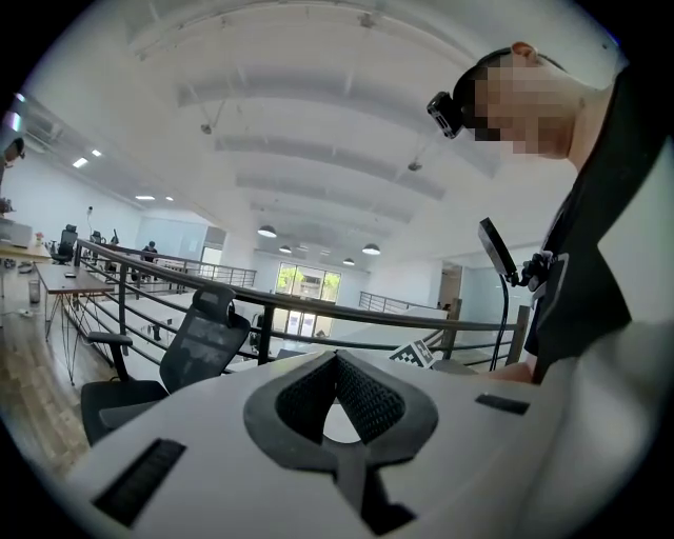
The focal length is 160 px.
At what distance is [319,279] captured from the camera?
735.2 centimetres

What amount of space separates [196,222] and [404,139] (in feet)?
21.14

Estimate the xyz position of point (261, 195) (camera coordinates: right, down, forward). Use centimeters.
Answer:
(-252.1, -259.9, 480.4)

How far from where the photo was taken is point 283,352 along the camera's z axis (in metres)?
0.81

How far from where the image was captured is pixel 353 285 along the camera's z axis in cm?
725.6

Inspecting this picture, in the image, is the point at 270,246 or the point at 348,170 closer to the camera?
the point at 348,170

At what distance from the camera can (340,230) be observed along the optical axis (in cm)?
645.4

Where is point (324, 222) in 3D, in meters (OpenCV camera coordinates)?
(-0.455, -1.959, 6.144)

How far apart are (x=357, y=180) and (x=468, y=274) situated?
14.340 ft

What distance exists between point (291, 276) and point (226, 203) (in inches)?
158.03

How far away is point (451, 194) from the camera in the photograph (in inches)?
124.35

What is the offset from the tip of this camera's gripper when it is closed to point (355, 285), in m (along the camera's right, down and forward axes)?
(0.866, 0.585, 7.141)

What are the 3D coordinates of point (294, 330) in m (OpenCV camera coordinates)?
(-2.298, 3.187, 8.296)

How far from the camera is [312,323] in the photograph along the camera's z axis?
27.833 ft

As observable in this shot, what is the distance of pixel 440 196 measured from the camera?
11.000ft

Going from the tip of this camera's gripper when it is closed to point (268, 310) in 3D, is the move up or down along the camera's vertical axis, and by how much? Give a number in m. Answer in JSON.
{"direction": "down", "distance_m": 0.175}

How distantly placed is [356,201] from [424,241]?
233.2 centimetres

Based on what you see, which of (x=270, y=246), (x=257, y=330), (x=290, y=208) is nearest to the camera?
(x=257, y=330)

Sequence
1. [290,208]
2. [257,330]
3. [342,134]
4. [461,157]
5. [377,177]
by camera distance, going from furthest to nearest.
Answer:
1. [290,208]
2. [377,177]
3. [342,134]
4. [461,157]
5. [257,330]

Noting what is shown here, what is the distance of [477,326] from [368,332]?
172.4 centimetres

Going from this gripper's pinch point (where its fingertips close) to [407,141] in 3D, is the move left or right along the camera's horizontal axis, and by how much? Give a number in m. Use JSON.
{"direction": "right", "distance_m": 1.253}

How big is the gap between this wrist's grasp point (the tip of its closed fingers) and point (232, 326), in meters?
0.77

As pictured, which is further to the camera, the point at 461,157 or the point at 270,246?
the point at 270,246

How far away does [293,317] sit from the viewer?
330.47 inches

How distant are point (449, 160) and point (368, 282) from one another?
5697 mm

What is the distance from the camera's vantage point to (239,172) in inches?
149.81
